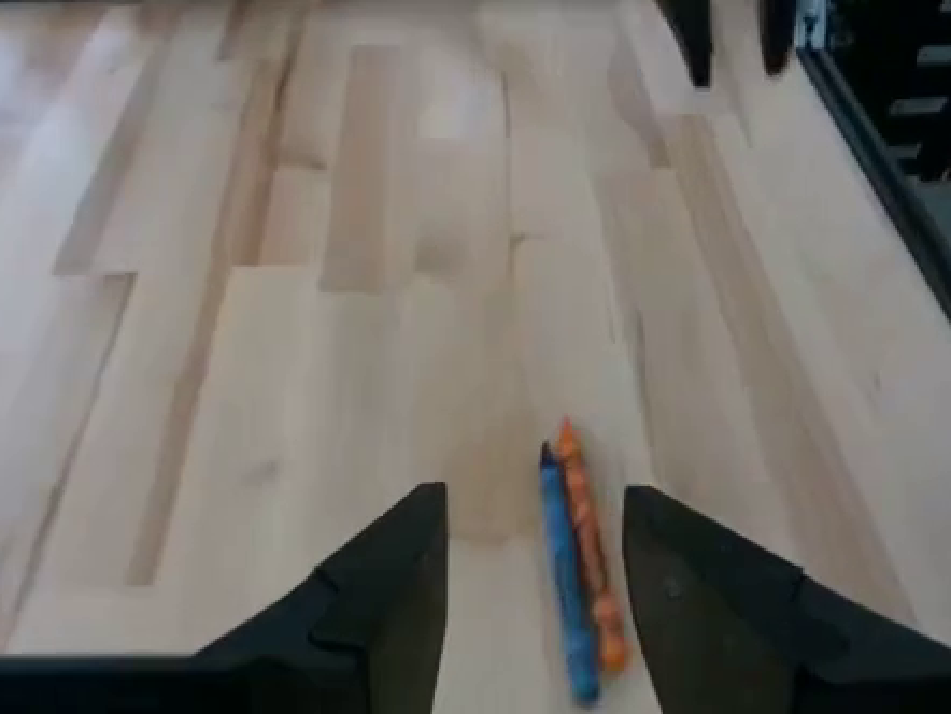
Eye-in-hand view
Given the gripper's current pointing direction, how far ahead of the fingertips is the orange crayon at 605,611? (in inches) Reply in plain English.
Along the gripper's pointing direction, the orange crayon at 605,611 lies ahead of the fingertips by 3.5 in.
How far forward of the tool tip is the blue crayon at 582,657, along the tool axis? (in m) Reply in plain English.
To be level with the blue crayon at 582,657, the gripper must still advance 0.078 m.
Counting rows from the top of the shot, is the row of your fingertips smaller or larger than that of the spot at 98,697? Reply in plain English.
The row number is smaller for the fingertips.
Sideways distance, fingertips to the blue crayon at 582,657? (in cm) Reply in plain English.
The lateral move that lines the hand up with the blue crayon at 582,657 is 2.3 cm to the right.
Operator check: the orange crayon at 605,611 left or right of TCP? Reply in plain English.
Horizontally, the orange crayon at 605,611 is offset from the gripper to the right.
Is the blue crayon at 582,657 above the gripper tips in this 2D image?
No.
